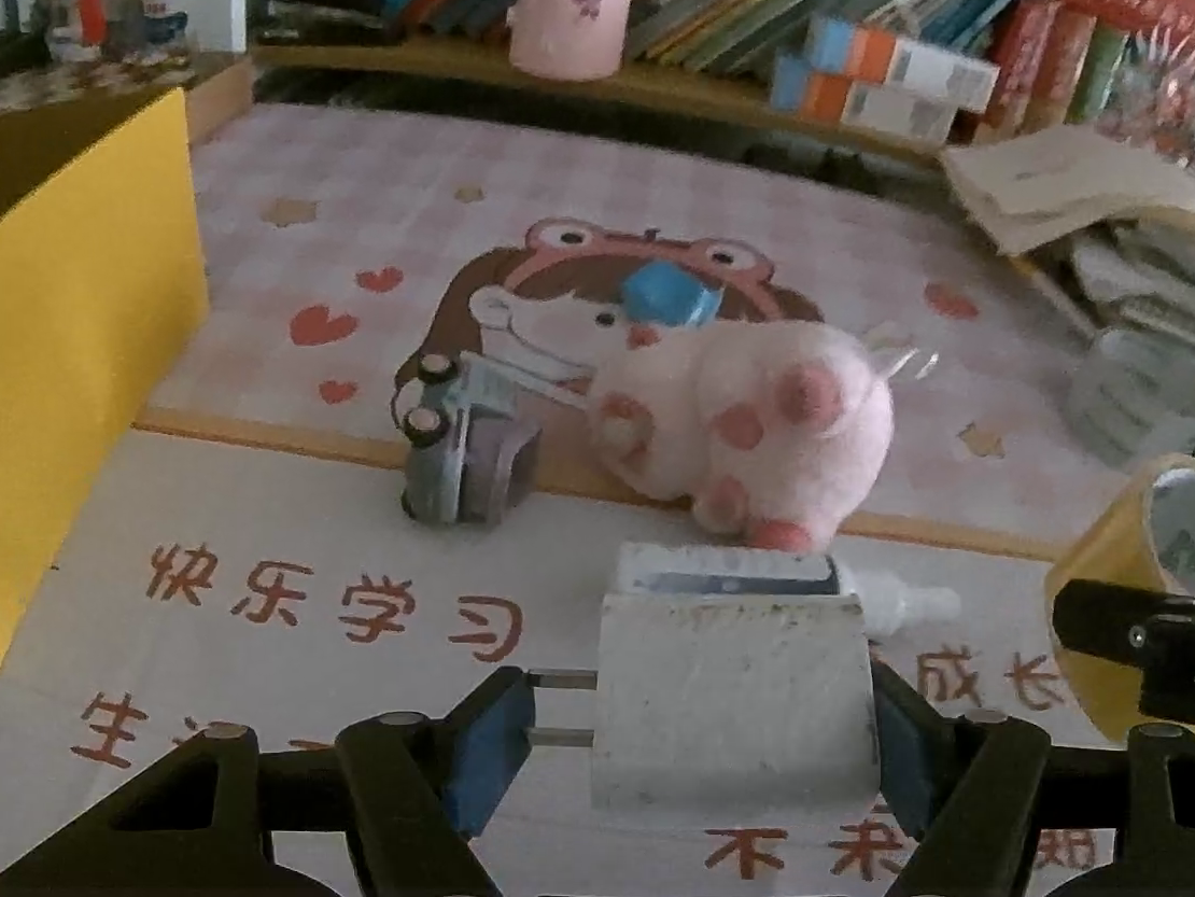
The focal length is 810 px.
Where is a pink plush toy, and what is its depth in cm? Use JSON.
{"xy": [761, 420], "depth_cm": 25.9}
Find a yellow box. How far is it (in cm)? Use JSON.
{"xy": [20, 284], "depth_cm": 18.2}
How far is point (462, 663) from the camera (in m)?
0.238
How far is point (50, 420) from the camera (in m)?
0.212
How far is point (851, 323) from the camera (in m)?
0.430
